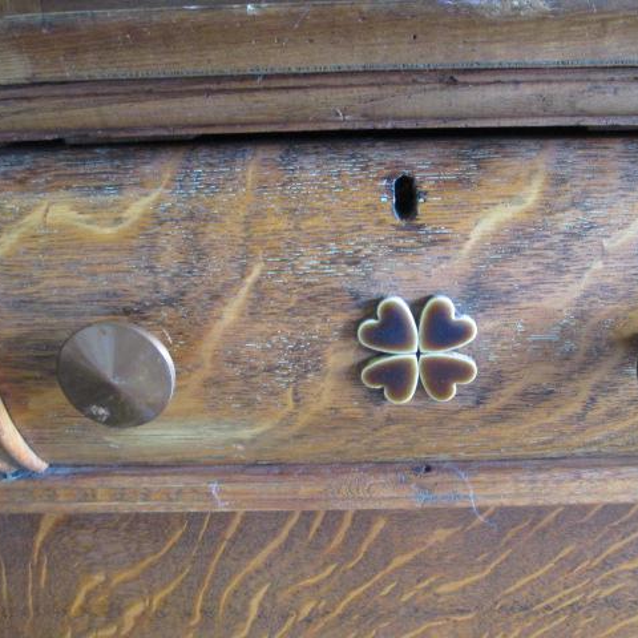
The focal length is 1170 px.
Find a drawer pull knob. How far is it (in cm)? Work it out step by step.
Location: (116, 374)
Endpoints: (59, 354), (172, 394)
Size in the image = √((172 − 59)² + (394 − 354)²) = 120 px
Real size ≈ 3.8 cm
Depth = focal length × real size ÷ size in the image = 1170 × 3.8 ÷ 120 = 37.0 cm
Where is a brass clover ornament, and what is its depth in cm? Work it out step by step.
Location: (418, 350)
Endpoints: (359, 342), (471, 358)
Size in the image = √((471 − 359)² + (358 − 342)²) = 113 px
Real size ≈ 3.6 cm
Depth = focal length × real size ÷ size in the image = 1170 × 3.6 ÷ 113 = 37.3 cm
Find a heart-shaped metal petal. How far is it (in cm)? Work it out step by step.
Location: (394, 376)
Endpoints: (363, 371), (418, 380)
Size in the image = √((418 − 363)² + (380 − 371)²) = 56 px
Real size ≈ 1.8 cm
Depth = focal length × real size ÷ size in the image = 1170 × 1.8 ÷ 56 = 37.6 cm
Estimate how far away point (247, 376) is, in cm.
38.4
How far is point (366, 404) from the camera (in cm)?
39.0
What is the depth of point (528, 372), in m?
0.385
